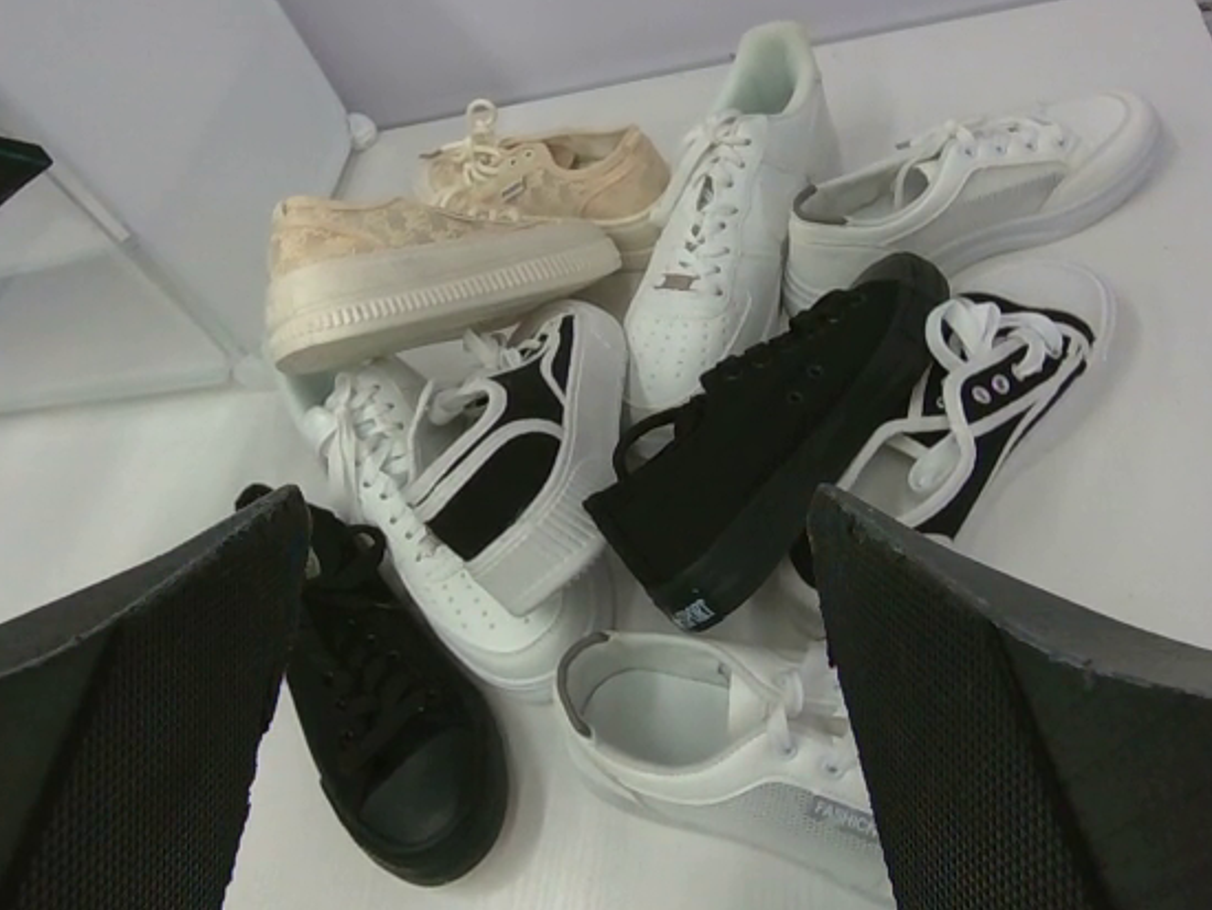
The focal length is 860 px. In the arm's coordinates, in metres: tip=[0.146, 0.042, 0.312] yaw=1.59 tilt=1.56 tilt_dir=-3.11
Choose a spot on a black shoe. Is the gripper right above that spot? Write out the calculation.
Black shoe: at (712, 507)
Going straight down, the gripper lands at: (780, 827)
Error right in the picture ≈ -0.001 m
Error up in the picture ≈ 0.109 m
Picture right, in the arm's axes = (cos(yaw), sin(yaw)) = (cos(1.59), sin(1.59)) = (-0.019, 1.000)
Picture up, in the arm's axes = (-sin(yaw), cos(yaw)) = (-1.000, -0.019)
Move = error right · picture right + error up · picture up = -0.001 · (-0.019, 1.000) + 0.109 · (-1.000, -0.019) = (-0.109, -0.003) m
Goal = tip + move = (0.146, 0.042) + (-0.109, -0.003) = (0.037, 0.039) m
Distance to move = √((-0.109)² + (-0.003)²) = 0.109 m
Lined up (within 0.02 m)? 0.109 ≥ 0.02, so no
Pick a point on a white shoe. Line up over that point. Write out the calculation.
White shoe: at (977, 188)
Going straight down, the gripper lands at: (780, 827)
Error right in the picture ≈ 0.162 m
Error up in the picture ≈ 0.309 m
Picture right, in the arm's axes = (cos(yaw), sin(yaw)) = (cos(1.59), sin(1.59)) = (-0.019, 1.000)
Picture up, in the arm's axes = (-sin(yaw), cos(yaw)) = (-1.000, -0.019)
Move = error right · picture right + error up · picture up = 0.162 · (-0.019, 1.000) + 0.309 · (-1.000, -0.019) = (-0.312, 0.156) m
Goal = tip + move = (0.146, 0.042) + (-0.312, 0.156) = (-0.166, 0.198) m
Distance to move = √((-0.312)² + 0.156²) = 0.349 m
Lined up before moving (within 0.02 m)? 0.349 ≥ 0.02, so no
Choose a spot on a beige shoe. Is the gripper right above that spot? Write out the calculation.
Beige shoe: at (388, 276)
Going straight down, the gripper lands at: (780, 827)
Error right in the picture ≈ -0.147 m
Error up in the picture ≈ 0.254 m
Picture right, in the arm's axes = (cos(yaw), sin(yaw)) = (cos(1.59), sin(1.59)) = (-0.019, 1.000)
Picture up, in the arm's axes = (-sin(yaw), cos(yaw)) = (-1.000, -0.019)
Move = error right · picture right + error up · picture up = -0.147 · (-0.019, 1.000) + 0.254 · (-1.000, -0.019) = (-0.251, -0.152) m
Goal = tip + move = (0.146, 0.042) + (-0.251, -0.152) = (-0.105, -0.110) m
Distance to move = √((-0.251)² + (-0.152)²) = 0.293 m
Lined up (within 0.02 m)? 0.293 ≥ 0.02, so no
